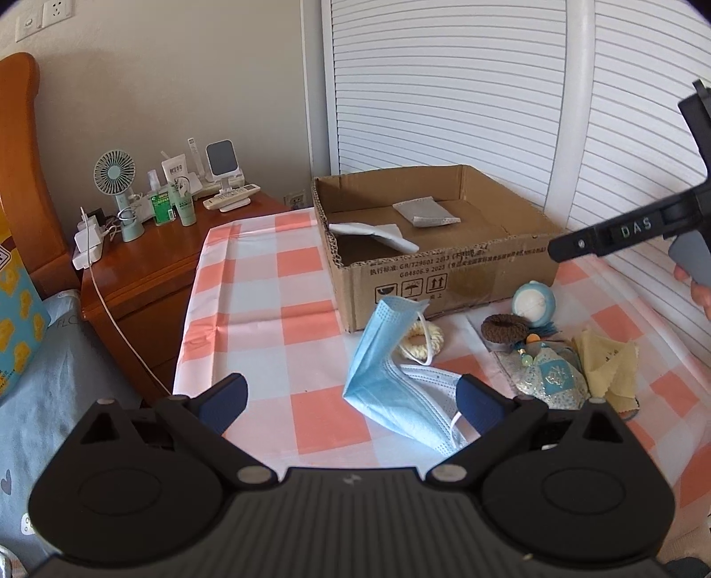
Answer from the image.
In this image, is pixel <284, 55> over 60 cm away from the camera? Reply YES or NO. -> YES
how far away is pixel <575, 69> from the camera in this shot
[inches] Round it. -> The camera is 13 in from pixel <575, 69>.
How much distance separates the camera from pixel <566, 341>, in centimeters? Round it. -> Approximately 26 cm.
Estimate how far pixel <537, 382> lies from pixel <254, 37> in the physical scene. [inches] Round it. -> Looks like 40 in.
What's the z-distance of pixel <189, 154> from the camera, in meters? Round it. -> Maybe 0.78 m.
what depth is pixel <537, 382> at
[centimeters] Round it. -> Pixel <537, 382> sits about 22 cm away.
